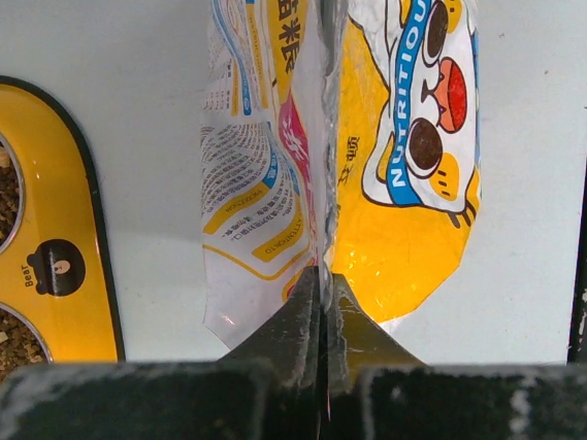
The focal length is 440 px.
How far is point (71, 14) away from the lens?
0.426 metres

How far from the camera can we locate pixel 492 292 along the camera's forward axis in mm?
358

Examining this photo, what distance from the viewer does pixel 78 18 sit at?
42.4cm

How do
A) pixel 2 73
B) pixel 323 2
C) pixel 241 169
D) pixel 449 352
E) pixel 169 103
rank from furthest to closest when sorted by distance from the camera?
pixel 2 73, pixel 169 103, pixel 449 352, pixel 241 169, pixel 323 2

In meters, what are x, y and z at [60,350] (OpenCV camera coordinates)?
(-0.210, 0.119, 0.416)

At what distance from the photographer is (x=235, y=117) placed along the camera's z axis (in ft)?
0.881

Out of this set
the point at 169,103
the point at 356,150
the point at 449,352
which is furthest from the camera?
the point at 169,103

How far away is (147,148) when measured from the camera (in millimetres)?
421

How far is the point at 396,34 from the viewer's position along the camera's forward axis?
160 mm

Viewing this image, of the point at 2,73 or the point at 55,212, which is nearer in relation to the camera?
the point at 55,212

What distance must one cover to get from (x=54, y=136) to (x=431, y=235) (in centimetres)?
37.3

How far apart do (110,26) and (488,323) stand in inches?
16.75

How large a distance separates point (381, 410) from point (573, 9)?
397mm

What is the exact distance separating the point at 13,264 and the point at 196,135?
19.9 cm

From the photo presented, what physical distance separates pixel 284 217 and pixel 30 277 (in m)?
0.318

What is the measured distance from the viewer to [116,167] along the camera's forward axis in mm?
431

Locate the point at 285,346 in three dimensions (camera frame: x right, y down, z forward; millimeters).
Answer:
(-1, 24, 85)

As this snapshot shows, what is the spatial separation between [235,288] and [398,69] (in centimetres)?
10.6

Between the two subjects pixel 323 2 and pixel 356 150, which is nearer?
pixel 323 2

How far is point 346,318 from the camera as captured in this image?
9.9 centimetres

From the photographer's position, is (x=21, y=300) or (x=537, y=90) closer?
(x=537, y=90)

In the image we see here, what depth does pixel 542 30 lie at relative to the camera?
12.97 inches

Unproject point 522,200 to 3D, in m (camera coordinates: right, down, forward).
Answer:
(0.187, -0.016, 0.345)
